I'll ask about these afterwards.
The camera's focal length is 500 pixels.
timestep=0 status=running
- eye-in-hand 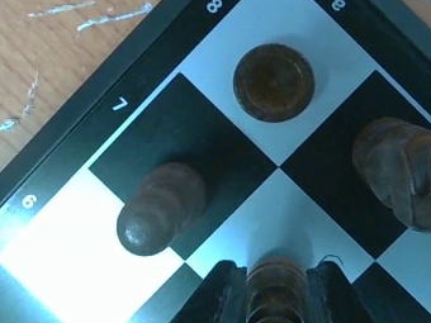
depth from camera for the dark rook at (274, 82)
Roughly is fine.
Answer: 8 centimetres
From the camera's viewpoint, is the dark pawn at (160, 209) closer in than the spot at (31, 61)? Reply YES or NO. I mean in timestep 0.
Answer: YES
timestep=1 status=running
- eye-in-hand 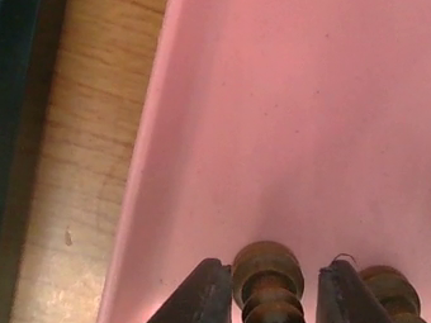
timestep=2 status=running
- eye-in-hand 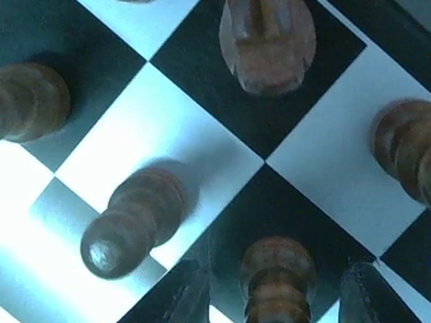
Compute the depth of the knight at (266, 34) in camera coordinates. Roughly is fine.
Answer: 6 centimetres
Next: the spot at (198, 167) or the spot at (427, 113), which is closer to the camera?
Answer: the spot at (427, 113)
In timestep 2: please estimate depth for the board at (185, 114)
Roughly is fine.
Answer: 10 centimetres
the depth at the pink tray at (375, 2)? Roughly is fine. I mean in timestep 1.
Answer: 10 centimetres
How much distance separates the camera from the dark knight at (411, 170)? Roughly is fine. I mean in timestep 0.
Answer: 8 centimetres
